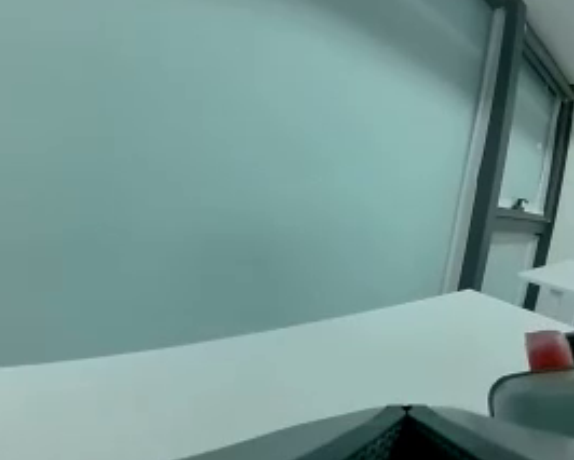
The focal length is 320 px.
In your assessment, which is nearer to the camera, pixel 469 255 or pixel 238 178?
pixel 238 178

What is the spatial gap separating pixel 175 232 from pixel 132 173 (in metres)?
0.13

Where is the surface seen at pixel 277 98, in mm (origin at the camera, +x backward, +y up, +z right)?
(-687, 275, -29)

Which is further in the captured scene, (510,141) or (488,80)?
(510,141)

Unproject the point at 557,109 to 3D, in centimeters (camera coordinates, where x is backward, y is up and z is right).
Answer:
(-135.4, 74.1, 145.2)

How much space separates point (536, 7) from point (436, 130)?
0.71m

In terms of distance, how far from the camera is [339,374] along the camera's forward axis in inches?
10.97

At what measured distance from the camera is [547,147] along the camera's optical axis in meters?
1.39

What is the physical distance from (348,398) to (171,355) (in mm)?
158

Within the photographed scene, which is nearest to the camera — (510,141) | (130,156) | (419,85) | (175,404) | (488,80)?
(175,404)

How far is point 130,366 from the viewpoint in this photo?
0.27 metres

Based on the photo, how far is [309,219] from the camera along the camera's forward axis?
785mm

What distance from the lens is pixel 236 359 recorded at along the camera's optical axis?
0.29 meters

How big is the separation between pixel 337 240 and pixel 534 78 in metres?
1.31

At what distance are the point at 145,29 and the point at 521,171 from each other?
155.2 centimetres

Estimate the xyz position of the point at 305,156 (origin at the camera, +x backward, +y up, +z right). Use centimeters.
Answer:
(-74.8, 16.6, 3.7)

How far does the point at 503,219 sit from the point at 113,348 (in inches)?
55.68

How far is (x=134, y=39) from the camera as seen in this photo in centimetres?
53.7

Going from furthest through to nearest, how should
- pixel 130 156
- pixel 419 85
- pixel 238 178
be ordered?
1. pixel 419 85
2. pixel 238 178
3. pixel 130 156

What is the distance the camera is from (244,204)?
0.70 m

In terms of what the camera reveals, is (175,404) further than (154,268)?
No

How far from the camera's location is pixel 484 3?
36.34 inches

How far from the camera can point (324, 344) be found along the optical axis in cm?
32.8
